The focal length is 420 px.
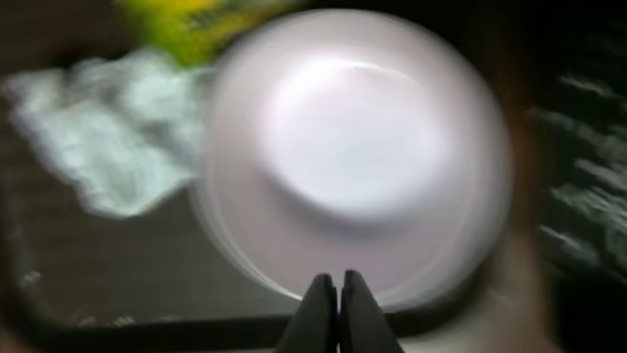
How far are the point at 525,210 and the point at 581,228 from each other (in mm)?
26

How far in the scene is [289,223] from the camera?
0.697 ft

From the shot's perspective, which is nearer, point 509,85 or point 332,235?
point 509,85

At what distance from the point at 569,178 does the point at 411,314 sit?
0.338 ft

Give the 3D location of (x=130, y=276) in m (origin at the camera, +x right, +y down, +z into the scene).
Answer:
(-0.107, 0.058, 0.252)

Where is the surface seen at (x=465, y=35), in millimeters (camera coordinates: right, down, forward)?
(71, -66, 188)

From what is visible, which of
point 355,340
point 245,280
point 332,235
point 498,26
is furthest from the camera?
point 245,280

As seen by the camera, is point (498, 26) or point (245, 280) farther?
point (245, 280)

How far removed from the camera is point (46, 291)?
0.268m

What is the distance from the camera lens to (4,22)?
0.241 meters

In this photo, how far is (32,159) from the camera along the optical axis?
0.253 meters

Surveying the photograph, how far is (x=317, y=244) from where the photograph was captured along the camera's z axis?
0.211 meters

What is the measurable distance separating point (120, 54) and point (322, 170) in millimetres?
129

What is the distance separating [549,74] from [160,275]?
0.758 feet

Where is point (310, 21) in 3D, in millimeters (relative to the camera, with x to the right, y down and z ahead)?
(-1, -75, 199)

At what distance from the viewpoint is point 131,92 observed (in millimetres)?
212

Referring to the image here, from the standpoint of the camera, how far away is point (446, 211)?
0.199 meters

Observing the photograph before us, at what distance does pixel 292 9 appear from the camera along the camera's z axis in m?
0.202

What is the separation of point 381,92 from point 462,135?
44mm

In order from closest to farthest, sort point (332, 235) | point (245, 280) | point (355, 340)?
point (355, 340), point (332, 235), point (245, 280)

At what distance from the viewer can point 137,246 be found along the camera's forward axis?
0.248 meters

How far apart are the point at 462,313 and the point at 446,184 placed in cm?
6.8
